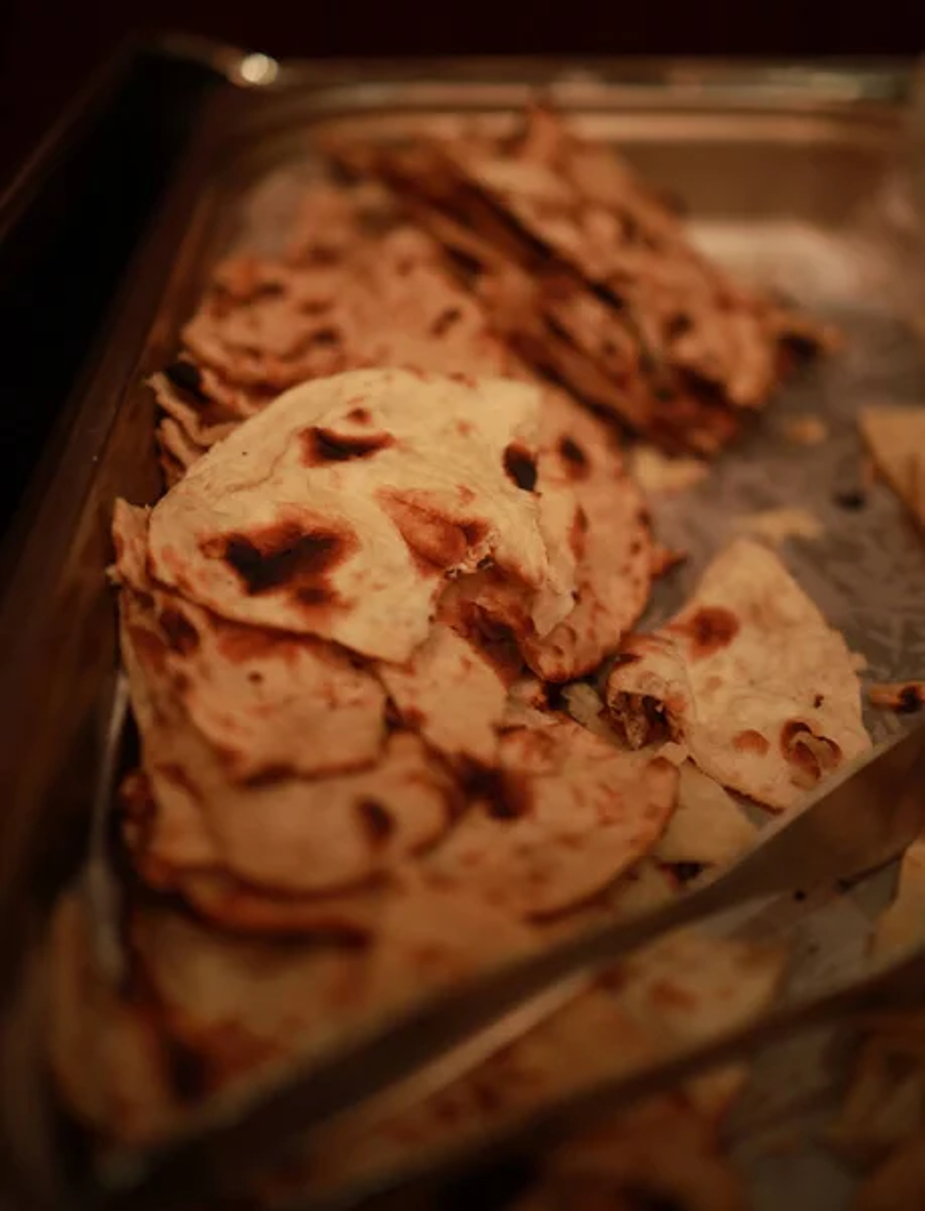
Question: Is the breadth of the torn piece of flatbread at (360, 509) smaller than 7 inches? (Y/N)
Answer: Y.

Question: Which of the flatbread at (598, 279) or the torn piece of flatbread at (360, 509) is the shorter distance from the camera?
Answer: The torn piece of flatbread.

